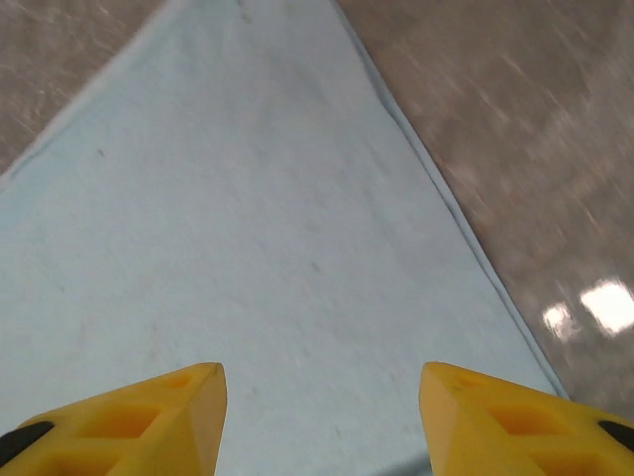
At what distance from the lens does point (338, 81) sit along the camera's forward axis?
0.543ft

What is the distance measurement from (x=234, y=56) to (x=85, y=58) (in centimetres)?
8.1

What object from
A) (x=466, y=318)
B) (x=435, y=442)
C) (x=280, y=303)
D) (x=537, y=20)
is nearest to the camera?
(x=435, y=442)

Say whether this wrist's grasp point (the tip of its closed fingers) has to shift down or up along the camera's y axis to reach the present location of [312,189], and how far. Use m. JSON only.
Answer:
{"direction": "up", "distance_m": 0.056}

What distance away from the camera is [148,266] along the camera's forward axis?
21.0 centimetres

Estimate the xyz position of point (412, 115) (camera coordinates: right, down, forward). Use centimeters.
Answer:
(3.8, -5.0, 16.1)

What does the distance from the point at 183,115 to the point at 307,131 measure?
6.2 centimetres

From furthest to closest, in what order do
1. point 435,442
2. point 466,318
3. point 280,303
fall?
point 280,303
point 466,318
point 435,442

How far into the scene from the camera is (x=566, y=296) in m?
0.162

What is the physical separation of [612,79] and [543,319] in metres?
0.098

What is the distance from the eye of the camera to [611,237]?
15.3 centimetres

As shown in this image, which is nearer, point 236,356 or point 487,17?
point 487,17

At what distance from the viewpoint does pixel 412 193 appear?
16.8 cm

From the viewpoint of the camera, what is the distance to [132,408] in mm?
70

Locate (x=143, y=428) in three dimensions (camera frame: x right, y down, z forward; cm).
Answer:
(-3.3, 3.6, 7.2)

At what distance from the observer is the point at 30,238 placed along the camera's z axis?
0.226 metres

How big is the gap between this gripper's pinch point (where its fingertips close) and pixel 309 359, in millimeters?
108

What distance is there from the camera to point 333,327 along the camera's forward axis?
19.1 centimetres

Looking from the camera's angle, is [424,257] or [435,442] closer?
[435,442]

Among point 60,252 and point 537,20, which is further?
point 60,252

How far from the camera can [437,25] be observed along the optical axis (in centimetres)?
15.2

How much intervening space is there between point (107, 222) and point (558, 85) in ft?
0.729

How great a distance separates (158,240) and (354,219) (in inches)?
4.13

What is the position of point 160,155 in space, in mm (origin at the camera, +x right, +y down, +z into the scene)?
(-80, -40, 193)

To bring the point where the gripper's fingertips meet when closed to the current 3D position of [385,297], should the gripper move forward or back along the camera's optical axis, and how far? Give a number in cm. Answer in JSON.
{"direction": "forward", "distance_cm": 8.8}

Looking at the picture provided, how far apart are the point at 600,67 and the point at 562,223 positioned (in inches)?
2.33

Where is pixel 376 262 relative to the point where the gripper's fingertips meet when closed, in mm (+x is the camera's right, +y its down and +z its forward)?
(25, -23, 85)
